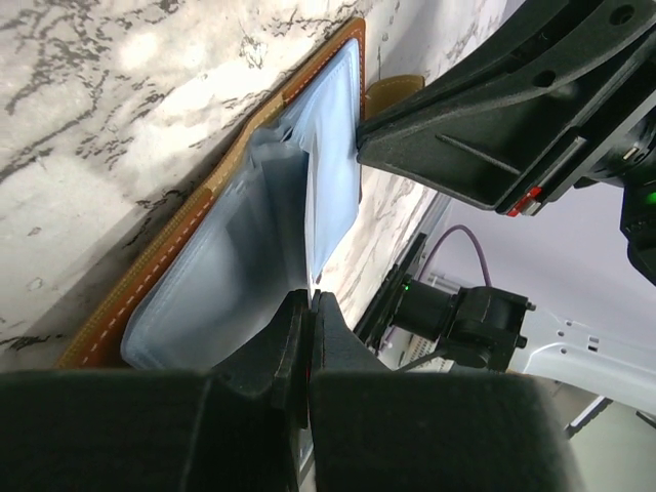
* **estimated depth of the spot at pixel (270, 375) (centimetres):** 8
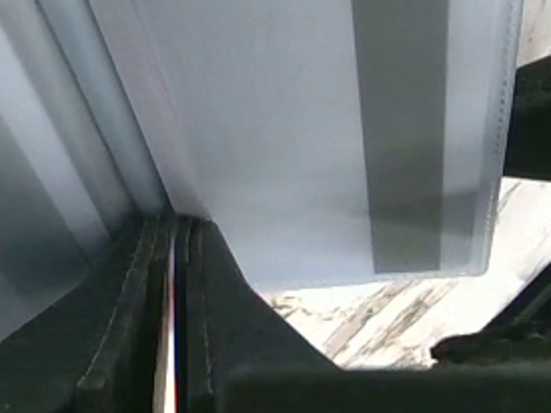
* **estimated depth of the spot at pixel (143, 127) (centimetres):** 12
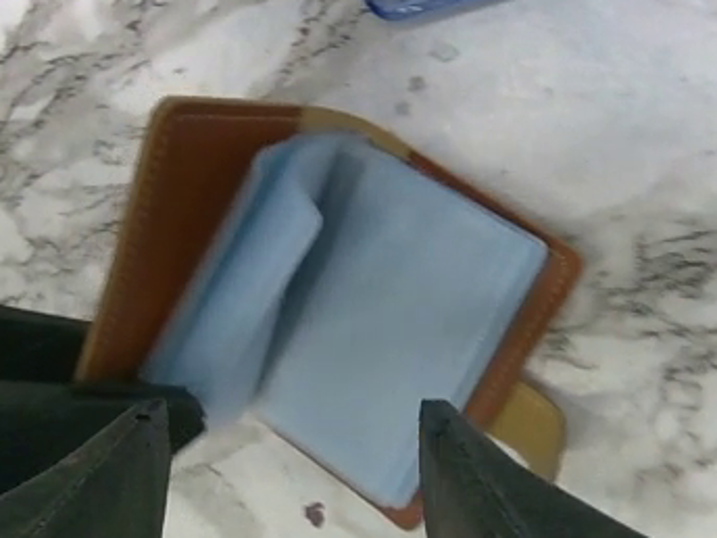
* **estimated depth of the spot at pixel (190, 324) (centimetres):** 20
